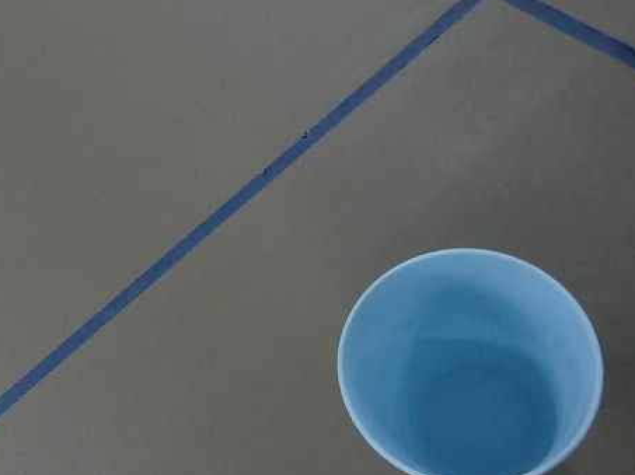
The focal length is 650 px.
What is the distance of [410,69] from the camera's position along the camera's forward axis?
1.204ft

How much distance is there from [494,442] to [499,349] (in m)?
0.037

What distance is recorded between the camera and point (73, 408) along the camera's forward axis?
1.075ft

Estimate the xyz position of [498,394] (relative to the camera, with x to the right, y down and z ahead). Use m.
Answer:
(0.074, 0.065, 0.270)

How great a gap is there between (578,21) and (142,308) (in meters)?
0.271

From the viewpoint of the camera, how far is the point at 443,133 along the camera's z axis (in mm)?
341

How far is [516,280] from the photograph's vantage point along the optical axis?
8.96 inches

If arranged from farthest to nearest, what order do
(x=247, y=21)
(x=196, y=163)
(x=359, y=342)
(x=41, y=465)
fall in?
(x=247, y=21)
(x=196, y=163)
(x=41, y=465)
(x=359, y=342)

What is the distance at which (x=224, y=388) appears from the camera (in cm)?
30.9

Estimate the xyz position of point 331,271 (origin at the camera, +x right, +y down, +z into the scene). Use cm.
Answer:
(0.7, 1.7, 32.3)

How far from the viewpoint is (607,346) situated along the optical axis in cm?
27.1

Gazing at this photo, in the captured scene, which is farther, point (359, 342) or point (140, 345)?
point (140, 345)

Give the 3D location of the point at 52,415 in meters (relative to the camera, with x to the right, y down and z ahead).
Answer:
(-0.139, 0.093, 0.329)

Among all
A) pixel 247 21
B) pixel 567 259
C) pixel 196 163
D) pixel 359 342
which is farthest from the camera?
pixel 247 21

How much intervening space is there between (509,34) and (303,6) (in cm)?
12.9

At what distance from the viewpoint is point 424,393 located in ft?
0.903

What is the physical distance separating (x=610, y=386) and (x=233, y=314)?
172mm

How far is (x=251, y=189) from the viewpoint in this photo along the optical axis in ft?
1.180

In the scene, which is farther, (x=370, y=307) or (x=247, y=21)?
(x=247, y=21)

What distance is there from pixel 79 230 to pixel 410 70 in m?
0.212

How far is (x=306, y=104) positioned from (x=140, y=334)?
15.9 centimetres

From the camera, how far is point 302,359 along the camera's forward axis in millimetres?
305
